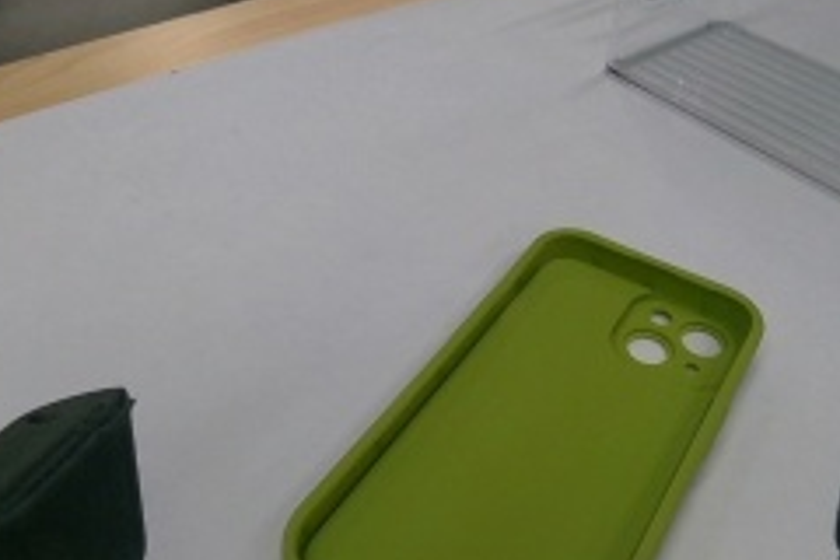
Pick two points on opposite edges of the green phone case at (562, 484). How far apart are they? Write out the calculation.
Physical size: about 7.7 cm
Edges: (398, 402), (664, 535)
Size in pixels = sqrt((664 - 398)^2 + (535 - 402)^2) = 297 px
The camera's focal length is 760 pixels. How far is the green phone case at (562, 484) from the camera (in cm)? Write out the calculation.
Distance = focal length * physical size / size in pixels = 760 * 7.7 / 297 = 19.7 cm
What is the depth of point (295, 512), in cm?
18.7
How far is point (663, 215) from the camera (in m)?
0.28
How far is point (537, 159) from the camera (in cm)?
30.6
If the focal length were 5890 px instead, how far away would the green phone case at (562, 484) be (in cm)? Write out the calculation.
Distance = focal length * physical size / size in pixels = 5890 * 7.7 / 297 = 152.7 cm
